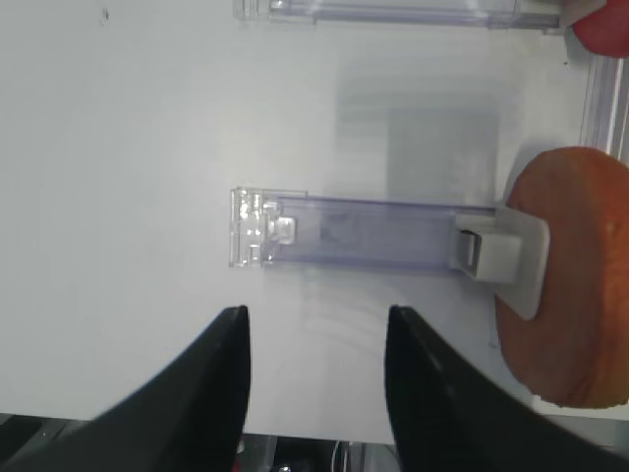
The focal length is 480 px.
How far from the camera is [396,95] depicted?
0.226 metres

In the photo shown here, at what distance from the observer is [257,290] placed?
0.795 feet

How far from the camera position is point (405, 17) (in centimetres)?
22.1

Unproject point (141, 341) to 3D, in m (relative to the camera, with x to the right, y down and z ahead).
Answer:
(-0.090, 0.065, 0.249)

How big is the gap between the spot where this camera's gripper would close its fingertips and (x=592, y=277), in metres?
0.087

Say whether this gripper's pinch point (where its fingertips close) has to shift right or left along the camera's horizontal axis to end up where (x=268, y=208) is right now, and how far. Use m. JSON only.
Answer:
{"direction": "left", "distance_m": 0.024}

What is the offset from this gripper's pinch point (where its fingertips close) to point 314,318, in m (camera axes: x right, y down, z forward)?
(-0.001, 0.024, 0.123)

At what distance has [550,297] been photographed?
17.1 cm

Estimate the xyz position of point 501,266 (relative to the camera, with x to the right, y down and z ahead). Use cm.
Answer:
(7.4, 2.1, 19.2)

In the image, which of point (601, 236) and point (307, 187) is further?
point (307, 187)

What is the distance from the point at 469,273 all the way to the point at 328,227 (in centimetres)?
6.9

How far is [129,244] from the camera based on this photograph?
0.241m

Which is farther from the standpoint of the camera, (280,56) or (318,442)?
(318,442)

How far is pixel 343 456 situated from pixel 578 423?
0.123 m

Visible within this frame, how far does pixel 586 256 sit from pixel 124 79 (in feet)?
0.675

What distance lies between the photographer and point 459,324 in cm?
24.2

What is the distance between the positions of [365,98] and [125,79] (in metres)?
0.113

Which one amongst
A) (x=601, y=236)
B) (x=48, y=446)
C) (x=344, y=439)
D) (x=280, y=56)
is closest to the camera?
(x=48, y=446)

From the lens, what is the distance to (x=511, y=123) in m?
0.227

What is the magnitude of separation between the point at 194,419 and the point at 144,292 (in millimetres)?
187

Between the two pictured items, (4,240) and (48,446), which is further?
(4,240)

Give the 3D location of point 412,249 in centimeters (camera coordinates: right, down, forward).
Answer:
(4.7, 1.7, 23.6)

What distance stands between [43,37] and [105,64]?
0.102 feet

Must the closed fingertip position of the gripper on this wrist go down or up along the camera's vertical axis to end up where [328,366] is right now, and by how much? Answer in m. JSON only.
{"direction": "down", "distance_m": 0.049}

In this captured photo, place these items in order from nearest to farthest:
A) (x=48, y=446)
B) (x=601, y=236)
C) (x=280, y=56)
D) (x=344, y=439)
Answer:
1. (x=48, y=446)
2. (x=601, y=236)
3. (x=280, y=56)
4. (x=344, y=439)

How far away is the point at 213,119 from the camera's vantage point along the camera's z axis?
23.0 centimetres

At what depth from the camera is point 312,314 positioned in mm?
243
